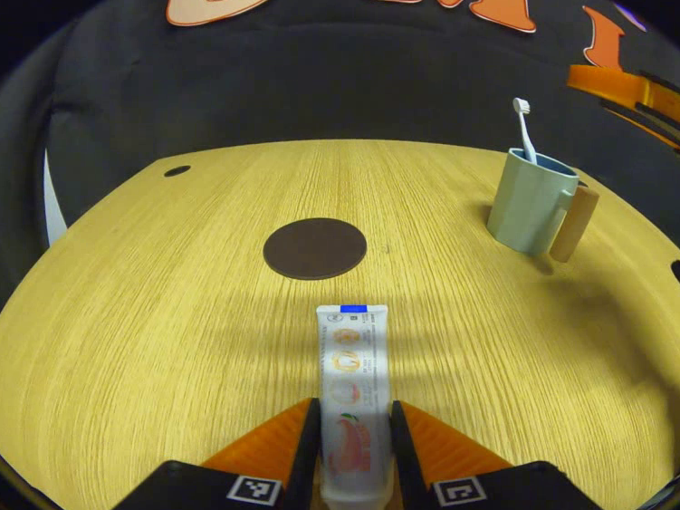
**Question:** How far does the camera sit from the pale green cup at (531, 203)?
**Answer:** The camera is 233 mm from the pale green cup at (531, 203).

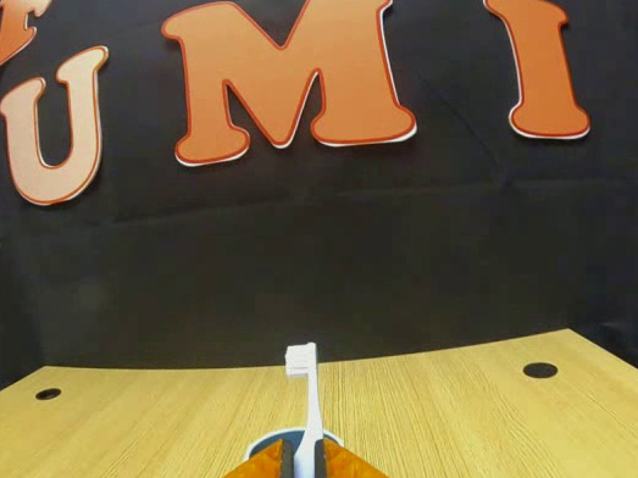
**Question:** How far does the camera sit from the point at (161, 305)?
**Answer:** The camera is 593 mm from the point at (161, 305).

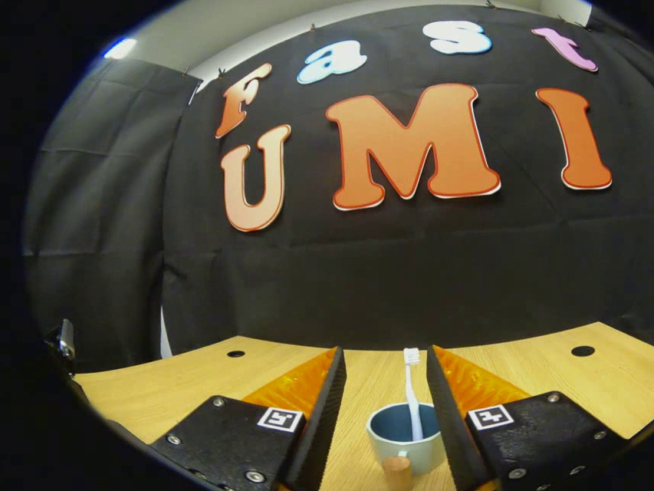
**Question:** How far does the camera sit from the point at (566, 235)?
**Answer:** The camera is 305 mm from the point at (566, 235).

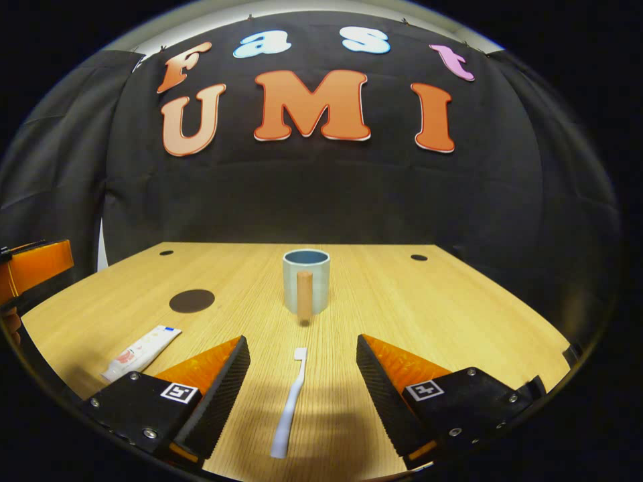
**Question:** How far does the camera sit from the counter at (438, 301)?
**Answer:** The camera is 345 mm from the counter at (438, 301).

